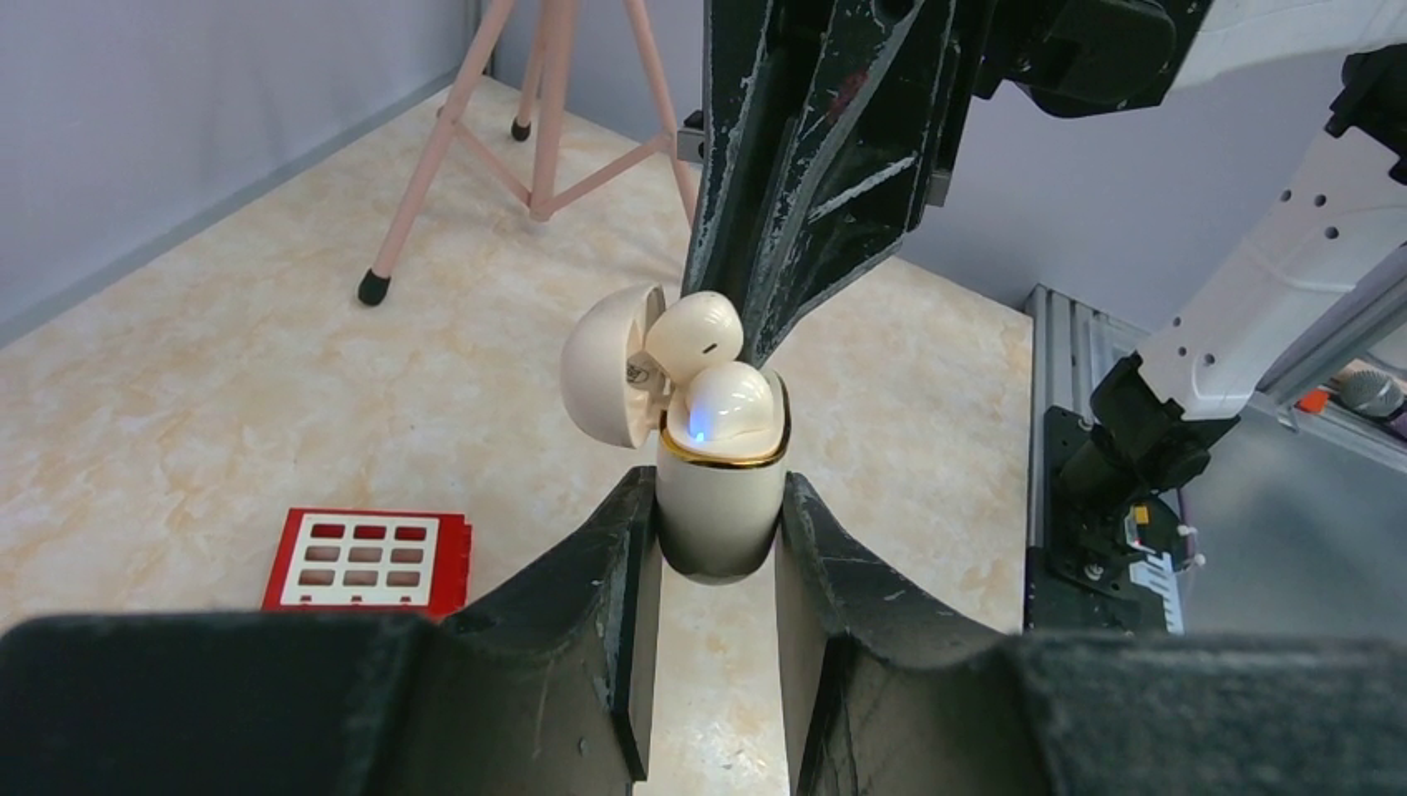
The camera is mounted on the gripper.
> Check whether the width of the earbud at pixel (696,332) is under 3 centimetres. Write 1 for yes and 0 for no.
1
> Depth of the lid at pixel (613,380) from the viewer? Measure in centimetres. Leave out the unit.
11.2
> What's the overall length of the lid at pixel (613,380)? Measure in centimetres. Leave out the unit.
2.6
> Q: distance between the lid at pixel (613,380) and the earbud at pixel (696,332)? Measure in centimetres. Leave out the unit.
1.9
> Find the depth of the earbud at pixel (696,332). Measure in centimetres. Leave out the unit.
12.3
